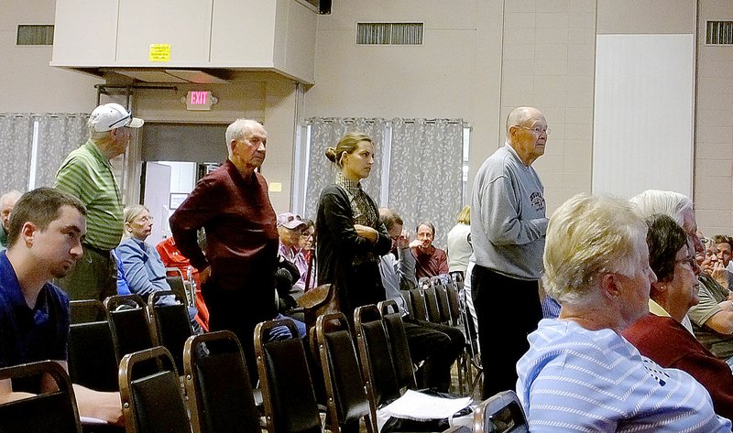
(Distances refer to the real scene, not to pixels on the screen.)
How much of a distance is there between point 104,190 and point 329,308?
1.02 m

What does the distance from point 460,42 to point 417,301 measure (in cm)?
469

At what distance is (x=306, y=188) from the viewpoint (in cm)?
841

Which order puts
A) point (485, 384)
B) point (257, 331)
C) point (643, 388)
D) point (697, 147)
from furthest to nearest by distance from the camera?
point (697, 147) → point (485, 384) → point (257, 331) → point (643, 388)

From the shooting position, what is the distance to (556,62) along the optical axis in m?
7.97

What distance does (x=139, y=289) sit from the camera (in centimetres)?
499

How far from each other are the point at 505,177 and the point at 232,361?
1510 mm

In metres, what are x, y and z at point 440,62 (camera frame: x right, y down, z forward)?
(0.76, -1.58, 8.28)

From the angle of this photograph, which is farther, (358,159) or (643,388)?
(358,159)

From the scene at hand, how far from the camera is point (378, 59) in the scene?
8375mm

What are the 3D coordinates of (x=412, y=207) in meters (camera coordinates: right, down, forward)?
(0.47, -0.09, 8.21)

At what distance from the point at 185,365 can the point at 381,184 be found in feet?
21.5

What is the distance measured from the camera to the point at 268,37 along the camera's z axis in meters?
7.61

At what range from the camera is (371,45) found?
8.41 metres

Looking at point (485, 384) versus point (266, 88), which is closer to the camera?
point (485, 384)

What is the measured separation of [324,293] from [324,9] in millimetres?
5923

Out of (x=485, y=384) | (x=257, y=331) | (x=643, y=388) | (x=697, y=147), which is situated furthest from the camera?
(x=697, y=147)

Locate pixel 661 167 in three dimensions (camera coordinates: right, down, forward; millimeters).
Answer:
(2840, -477, 7777)

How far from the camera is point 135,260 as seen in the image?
511 cm

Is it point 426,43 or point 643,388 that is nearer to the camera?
point 643,388

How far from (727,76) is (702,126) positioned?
55cm

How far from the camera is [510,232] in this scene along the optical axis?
10.0 ft

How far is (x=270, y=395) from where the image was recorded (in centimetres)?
211
